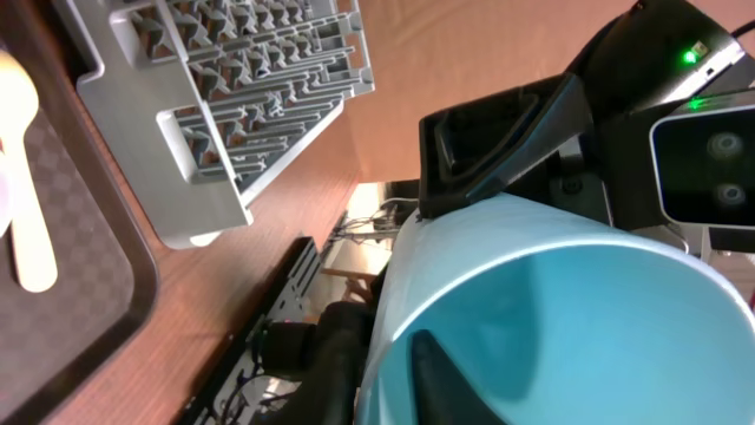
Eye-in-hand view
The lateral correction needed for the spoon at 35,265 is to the left.
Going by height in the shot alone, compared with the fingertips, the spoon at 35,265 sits higher.
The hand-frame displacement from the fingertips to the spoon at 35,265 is 9.2 inches left, 2.9 inches down and 5.7 inches forward.
